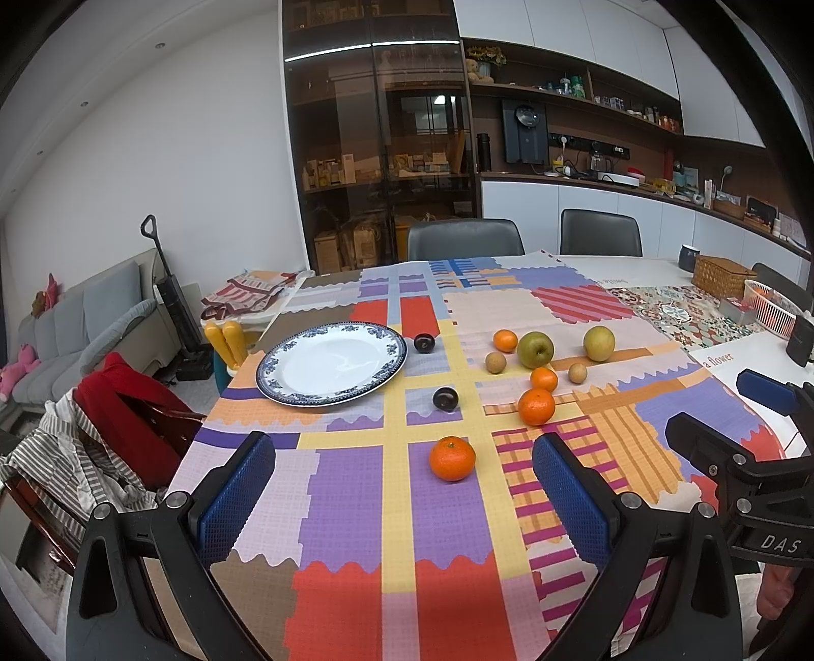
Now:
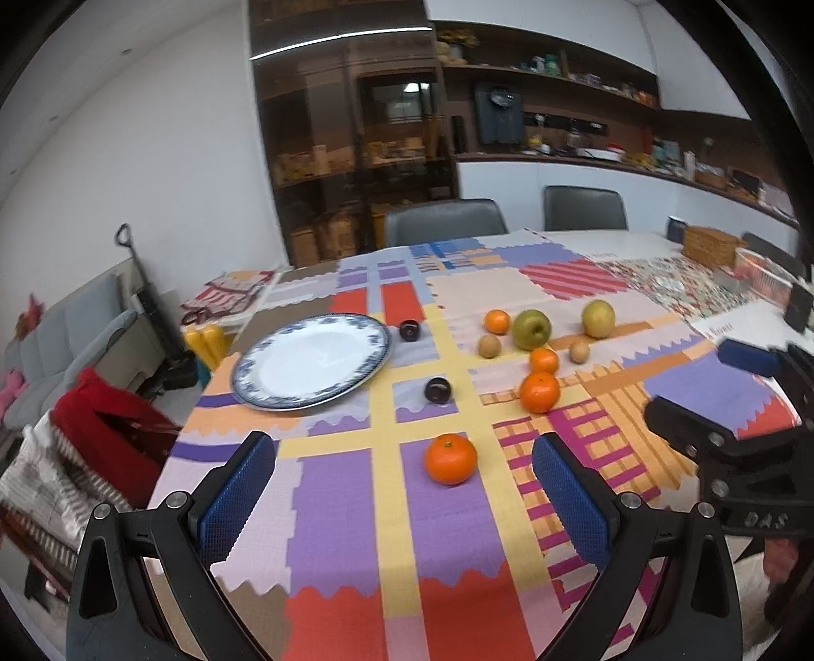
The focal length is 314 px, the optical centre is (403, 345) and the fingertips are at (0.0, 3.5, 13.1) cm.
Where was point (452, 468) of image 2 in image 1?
[452, 466]
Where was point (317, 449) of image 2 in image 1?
[334, 443]
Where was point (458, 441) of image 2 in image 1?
[460, 443]
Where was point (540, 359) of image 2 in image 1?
[541, 377]
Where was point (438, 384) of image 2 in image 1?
[447, 393]
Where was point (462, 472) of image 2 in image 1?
[461, 471]
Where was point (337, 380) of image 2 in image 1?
[355, 383]
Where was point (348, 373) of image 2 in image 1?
[365, 378]
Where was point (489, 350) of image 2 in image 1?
[496, 366]
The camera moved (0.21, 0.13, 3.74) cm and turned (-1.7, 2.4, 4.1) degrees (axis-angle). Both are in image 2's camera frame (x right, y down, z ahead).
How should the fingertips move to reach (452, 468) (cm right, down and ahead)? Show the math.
Match in image 1: (452, 466)
Lens distortion: small
Without the rotation = (452, 466) rotated by (1.7, -2.4, -4.1) degrees = (446, 451)
Parallax in y = 451 - 468 = -17 px
Pixels from centre = 451 - 345 = 106 px
Depth = (focal length * move down - pixels from centre * move ahead) / parallax = (314 * 0.13 - 106 * 3.74) / (-17) = (40.82 - 396.44) / (-17) = -355.62 / (-17) = 20.9 cm
Right of the camera ~ 3.4 cm
Down from the camera ~ 8.7 cm
From the fingertips = (right, down, depth) - fingertips = (3.4, 8.7, 20.9) - (0.0, 3.5, 13.1) = (3.4, 5.2, 7.8) cm
Would the fingertips close on that exact spot? no
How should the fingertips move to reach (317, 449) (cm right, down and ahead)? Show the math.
Match in image 1: (334, 443)
Lens distortion: too large to triangulate
Depth by eye ~ 27.7 cm
Right of the camera ~ -8.1 cm
Down from the camera ~ 9.8 cm
From the fingertips = (right, down, depth) - fingertips = (-8.1, 9.8, 27.7) - (0.0, 3.5, 13.1) = (-8.1, 6.3, 14.6) cm
Would the fingertips close on that exact spot? no
